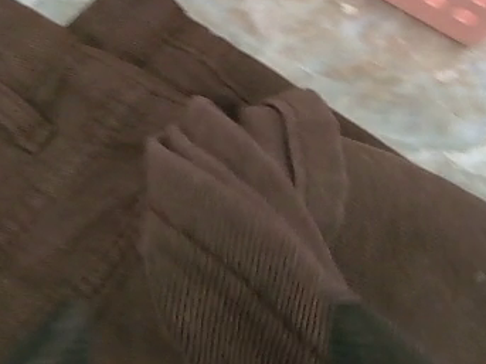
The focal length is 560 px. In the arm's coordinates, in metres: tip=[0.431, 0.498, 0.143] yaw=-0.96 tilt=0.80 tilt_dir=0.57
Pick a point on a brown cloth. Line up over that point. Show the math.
Brown cloth: at (55, 174)
Where the gripper would land: (199, 321)
Offset right in the picture: about -0.053 m
Offset up in the picture: about 0.053 m
Picture right, in the arm's axes = (cos(yaw), sin(yaw)) = (cos(-0.96), sin(-0.96)) = (0.574, -0.819)
Picture up, in the arm's axes = (-sin(yaw), cos(yaw)) = (0.819, 0.574)
Move = offset right * picture right + offset up * picture up = -0.053 * (0.574, -0.819) + 0.053 * (0.819, 0.574) = (0.013, 0.074) m
Target = tip + move = (0.431, 0.498) + (0.013, 0.074) = (0.444, 0.572) m
Distance to move = sqrt(0.013^2 + 0.074^2) = 0.075 m
Lined up before the move (within 0.02 m)? 0.075 >= 0.02, so no
